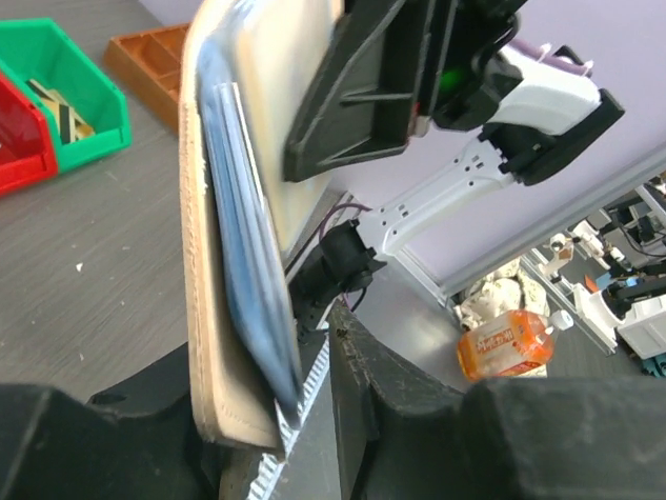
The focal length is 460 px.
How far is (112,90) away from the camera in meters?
0.562

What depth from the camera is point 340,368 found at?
0.093 metres

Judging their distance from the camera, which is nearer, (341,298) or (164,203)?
(164,203)

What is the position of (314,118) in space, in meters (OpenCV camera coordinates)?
(-0.006, -0.042, 0.145)

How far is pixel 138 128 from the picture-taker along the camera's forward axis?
26.00 inches

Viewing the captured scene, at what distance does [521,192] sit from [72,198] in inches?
28.91

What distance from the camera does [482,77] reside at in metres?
0.308

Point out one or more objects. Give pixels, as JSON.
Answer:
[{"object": "card holder", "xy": [205, 312]}]

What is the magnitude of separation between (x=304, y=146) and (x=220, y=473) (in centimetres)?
9.6

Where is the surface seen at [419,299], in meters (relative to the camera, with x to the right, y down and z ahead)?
(0.168, 0.098, 0.916)

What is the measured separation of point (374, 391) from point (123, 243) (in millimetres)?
536

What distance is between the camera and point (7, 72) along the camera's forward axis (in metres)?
0.465

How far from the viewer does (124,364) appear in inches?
18.20

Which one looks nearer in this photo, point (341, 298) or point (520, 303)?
point (341, 298)

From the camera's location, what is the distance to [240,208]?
76 mm

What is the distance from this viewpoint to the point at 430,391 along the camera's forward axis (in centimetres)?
7.5

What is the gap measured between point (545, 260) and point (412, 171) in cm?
73.6

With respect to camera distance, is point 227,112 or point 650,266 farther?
point 650,266
